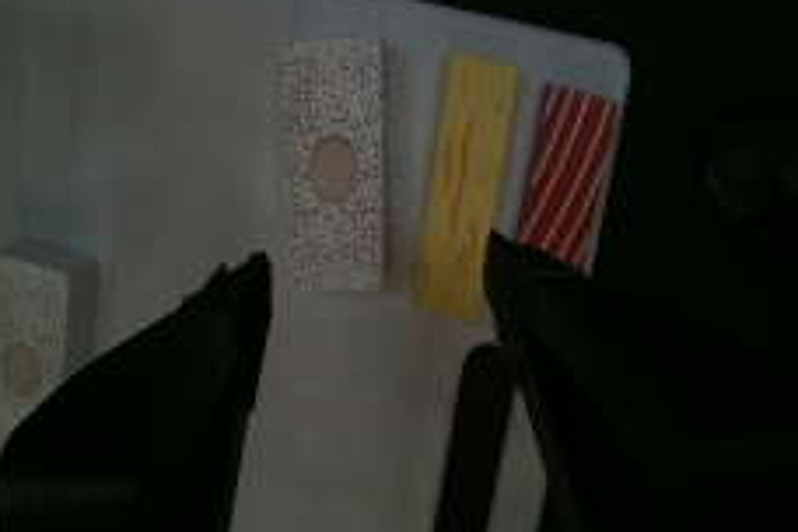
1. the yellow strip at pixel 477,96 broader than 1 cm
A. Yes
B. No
A. Yes
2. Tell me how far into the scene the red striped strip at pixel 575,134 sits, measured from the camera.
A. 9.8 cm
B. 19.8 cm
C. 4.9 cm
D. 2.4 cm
B. 19.8 cm
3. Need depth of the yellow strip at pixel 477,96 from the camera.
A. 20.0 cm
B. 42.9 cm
A. 20.0 cm
